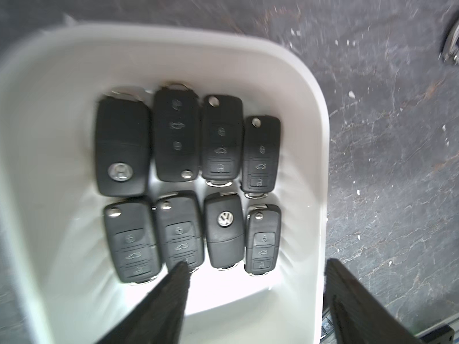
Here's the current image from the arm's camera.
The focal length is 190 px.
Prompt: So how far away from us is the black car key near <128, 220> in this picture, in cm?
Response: 13.7 centimetres

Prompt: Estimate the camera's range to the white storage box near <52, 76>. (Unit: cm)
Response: 8.8 centimetres

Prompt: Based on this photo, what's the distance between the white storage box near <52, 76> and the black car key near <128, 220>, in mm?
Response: 89 millimetres

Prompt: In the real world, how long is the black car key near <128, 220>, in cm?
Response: 6.3 centimetres

